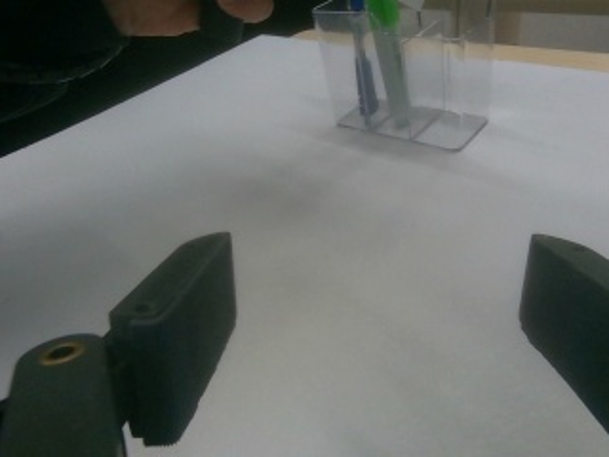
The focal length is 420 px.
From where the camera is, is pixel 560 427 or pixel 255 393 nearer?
pixel 560 427

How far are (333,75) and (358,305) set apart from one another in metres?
0.213

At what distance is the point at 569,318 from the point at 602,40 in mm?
1709

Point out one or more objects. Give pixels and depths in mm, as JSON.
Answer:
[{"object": "holder", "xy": [455, 90], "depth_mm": 279}, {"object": "blue pen", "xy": [362, 73], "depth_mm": 325}, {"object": "green pen", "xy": [389, 58], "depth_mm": 299}]

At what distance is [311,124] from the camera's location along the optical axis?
0.400 m

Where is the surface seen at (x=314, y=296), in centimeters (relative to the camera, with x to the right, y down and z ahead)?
(0.7, 3.9, 23.8)

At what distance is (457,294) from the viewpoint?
0.215 meters

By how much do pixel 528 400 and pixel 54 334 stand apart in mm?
265

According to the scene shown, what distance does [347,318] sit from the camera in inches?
8.70

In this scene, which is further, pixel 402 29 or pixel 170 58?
pixel 170 58

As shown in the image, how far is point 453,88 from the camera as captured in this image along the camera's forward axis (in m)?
0.279

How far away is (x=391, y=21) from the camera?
1.005 feet

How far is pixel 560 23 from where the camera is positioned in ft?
4.551

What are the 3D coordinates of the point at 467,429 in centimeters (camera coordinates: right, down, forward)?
(6.7, 8.3, 16.5)

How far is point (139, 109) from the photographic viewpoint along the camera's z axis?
1.719ft

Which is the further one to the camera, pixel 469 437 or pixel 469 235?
pixel 469 235

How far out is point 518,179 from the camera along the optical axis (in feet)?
0.895

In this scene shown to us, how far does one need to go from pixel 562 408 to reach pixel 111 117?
0.541 meters
